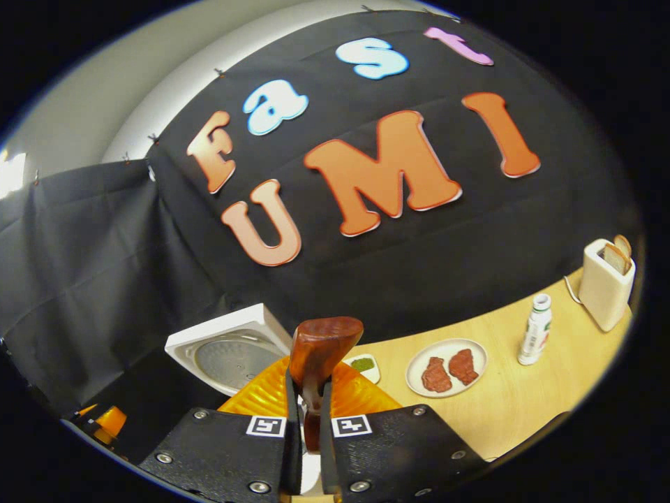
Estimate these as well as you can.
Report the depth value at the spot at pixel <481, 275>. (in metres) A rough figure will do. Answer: ~0.59 metres
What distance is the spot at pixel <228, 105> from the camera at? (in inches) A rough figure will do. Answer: ~24 inches
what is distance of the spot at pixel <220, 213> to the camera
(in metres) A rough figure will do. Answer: ~0.79 metres
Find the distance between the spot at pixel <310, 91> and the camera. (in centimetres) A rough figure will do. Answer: ~53 centimetres
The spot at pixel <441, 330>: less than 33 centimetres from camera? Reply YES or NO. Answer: NO
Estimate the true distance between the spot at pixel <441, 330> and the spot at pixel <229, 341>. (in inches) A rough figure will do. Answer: ~23 inches
